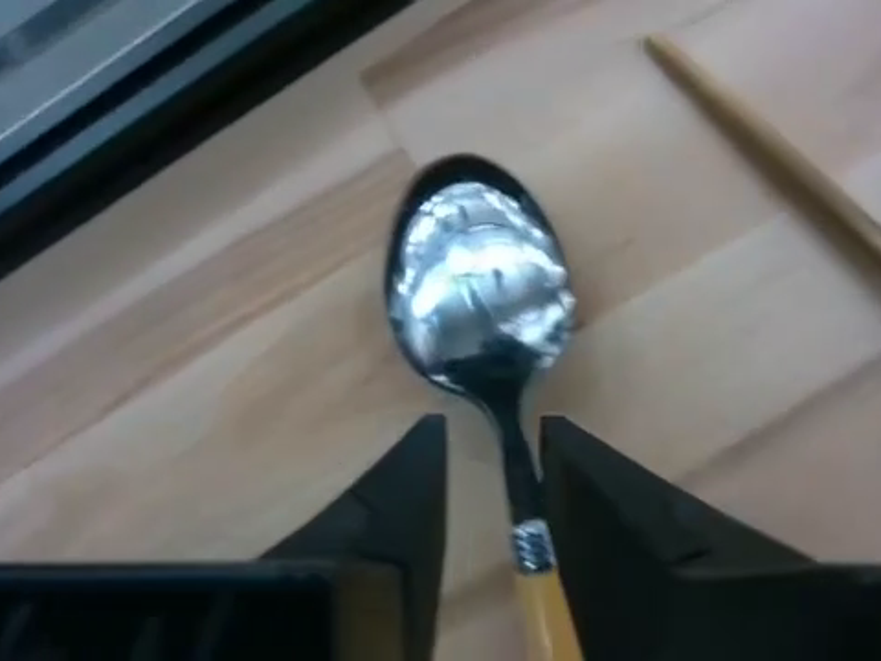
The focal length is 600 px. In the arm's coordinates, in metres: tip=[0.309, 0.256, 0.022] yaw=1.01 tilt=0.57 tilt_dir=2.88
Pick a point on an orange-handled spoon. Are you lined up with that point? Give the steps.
Orange-handled spoon: pixel (483, 300)
Going straight down, the gripper lands at: (498, 440)
Gap right in the picture ≈ -0.003 m
Gap up in the picture ≈ 0.027 m
Picture right, in the arm's axes = (cos(yaw), sin(yaw)) = (cos(1.01), sin(1.01)) = (0.532, 0.847)
Picture up, in the arm's axes = (-sin(yaw), cos(yaw)) = (-0.847, 0.532)
Move = gap right · picture right + gap up · picture up = -0.003 · (0.532, 0.847) + 0.027 · (-0.847, 0.532) = (-0.024, 0.012) m
Goal = tip + move = (0.309, 0.256) + (-0.024, 0.012) = (0.285, 0.268) m
Distance to move = √((-0.024)² + 0.012²) = 0.027 m
Lined up (within 0.02 m)? 0.027 ≥ 0.02, so no
